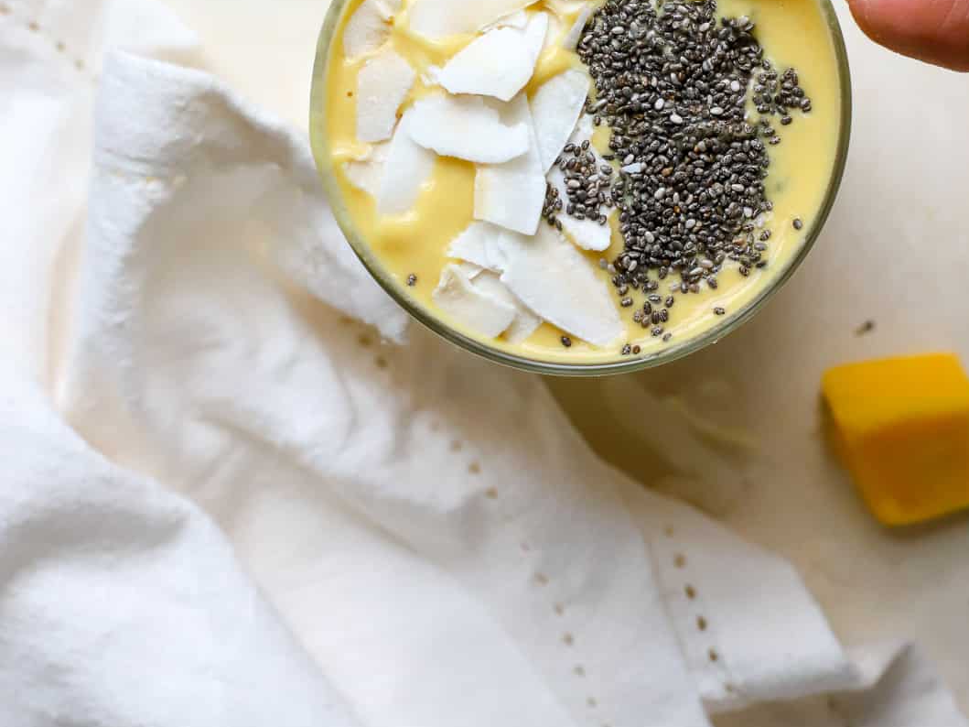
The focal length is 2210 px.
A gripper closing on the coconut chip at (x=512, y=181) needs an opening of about 1 cm.
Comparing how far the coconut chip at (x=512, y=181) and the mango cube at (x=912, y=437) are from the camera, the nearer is the coconut chip.
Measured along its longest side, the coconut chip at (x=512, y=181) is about 2 cm.
